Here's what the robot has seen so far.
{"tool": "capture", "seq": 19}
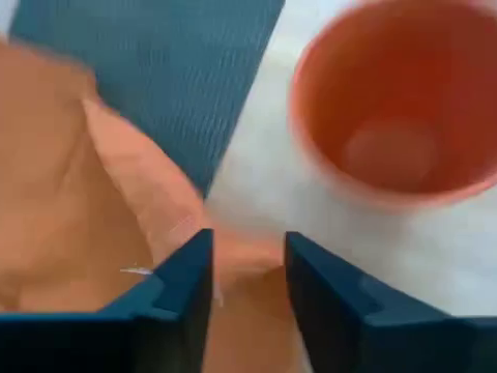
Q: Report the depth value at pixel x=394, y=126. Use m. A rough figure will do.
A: 0.21 m
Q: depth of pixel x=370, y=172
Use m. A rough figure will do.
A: 0.21 m
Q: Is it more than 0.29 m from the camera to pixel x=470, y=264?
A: no
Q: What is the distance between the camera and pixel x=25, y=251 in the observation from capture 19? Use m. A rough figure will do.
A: 0.25 m
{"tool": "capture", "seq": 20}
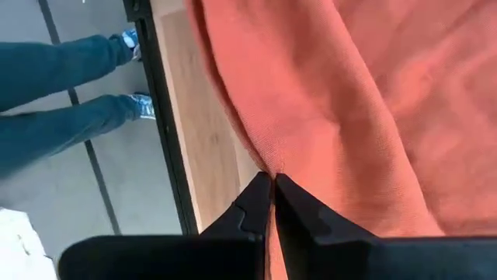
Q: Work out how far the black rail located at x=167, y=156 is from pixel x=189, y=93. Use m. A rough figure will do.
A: 0.06 m
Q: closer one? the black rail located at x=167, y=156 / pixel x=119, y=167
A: the black rail located at x=167, y=156
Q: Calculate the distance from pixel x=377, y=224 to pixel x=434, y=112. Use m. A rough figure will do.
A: 0.06 m
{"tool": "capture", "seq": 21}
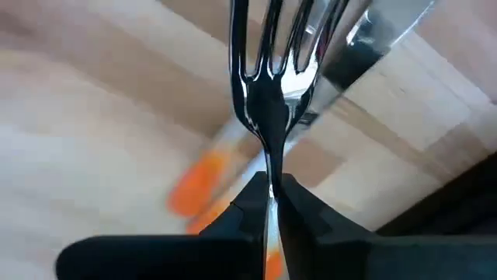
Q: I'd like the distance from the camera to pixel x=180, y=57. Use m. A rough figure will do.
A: 0.10 m
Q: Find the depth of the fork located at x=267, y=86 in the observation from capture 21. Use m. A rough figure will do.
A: 0.09 m
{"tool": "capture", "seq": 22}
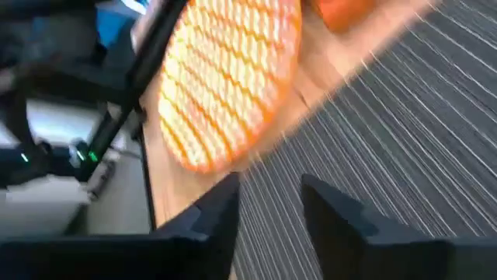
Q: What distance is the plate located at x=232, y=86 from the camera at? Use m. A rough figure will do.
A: 0.24 m
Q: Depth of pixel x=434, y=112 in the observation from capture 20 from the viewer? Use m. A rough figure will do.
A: 0.12 m
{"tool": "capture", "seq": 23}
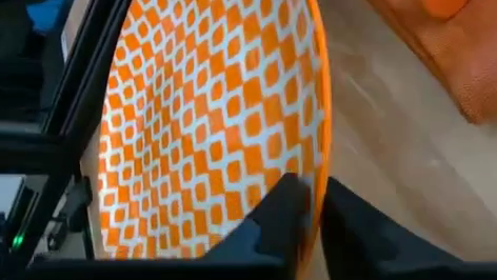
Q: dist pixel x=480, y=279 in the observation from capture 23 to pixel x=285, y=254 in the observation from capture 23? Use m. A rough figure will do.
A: 0.03 m
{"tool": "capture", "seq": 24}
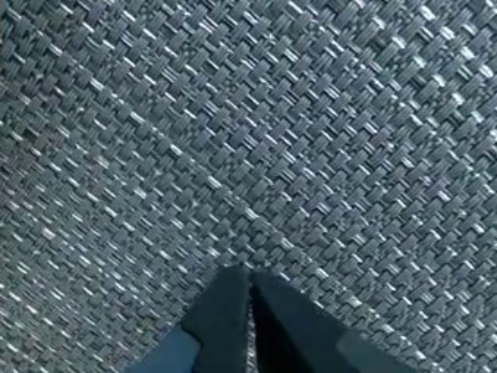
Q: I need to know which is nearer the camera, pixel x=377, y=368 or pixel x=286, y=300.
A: pixel x=377, y=368
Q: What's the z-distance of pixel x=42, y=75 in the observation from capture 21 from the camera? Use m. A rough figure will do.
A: 0.10 m
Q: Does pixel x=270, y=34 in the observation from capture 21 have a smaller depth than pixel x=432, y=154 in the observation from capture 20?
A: yes
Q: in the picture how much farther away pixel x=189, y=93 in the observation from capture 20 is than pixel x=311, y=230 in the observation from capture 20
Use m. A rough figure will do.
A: 0.13 m
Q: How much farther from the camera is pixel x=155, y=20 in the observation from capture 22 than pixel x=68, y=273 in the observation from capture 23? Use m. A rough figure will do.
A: 0.35 m
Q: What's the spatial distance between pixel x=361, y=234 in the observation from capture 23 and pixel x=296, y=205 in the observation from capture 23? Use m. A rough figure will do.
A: 0.02 m
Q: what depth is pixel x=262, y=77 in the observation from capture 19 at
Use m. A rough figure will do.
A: 0.24 m
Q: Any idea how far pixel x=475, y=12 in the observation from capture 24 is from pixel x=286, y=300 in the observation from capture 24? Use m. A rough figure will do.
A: 0.06 m
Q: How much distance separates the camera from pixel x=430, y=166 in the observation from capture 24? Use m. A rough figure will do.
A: 0.09 m
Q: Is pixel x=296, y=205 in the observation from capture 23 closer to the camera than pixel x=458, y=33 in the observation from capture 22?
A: yes
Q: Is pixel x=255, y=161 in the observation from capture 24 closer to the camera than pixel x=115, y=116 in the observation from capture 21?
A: yes
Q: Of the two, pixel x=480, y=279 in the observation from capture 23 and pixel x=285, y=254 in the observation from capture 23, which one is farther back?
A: pixel x=285, y=254 in the observation from capture 23
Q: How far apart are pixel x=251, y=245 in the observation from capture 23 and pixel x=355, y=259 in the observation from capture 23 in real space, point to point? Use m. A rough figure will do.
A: 0.02 m
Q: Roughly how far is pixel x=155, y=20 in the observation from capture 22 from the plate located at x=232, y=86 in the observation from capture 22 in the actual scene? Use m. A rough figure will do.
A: 0.23 m
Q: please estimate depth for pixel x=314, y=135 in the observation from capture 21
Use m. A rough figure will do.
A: 0.12 m
